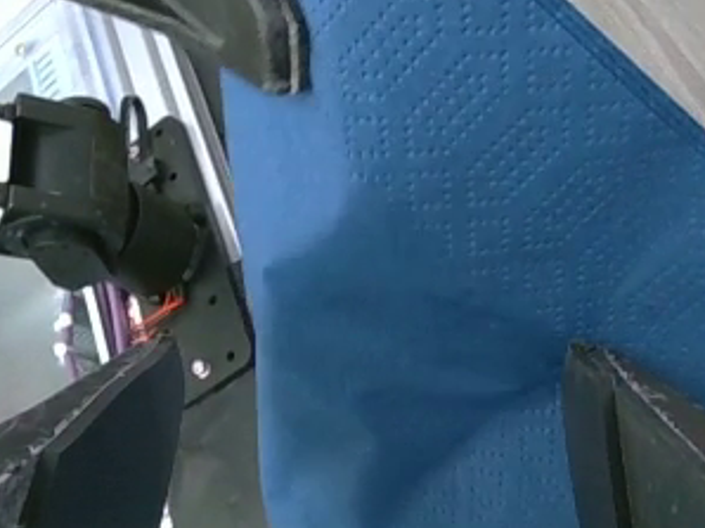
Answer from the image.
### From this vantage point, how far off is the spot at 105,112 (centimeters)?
51.6 cm.

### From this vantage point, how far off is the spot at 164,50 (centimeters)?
67.3 cm.

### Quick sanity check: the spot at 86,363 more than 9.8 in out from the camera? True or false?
True.

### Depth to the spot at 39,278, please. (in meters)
0.676 m.

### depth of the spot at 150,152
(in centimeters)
64.4 cm.

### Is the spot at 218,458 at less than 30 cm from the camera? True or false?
False.

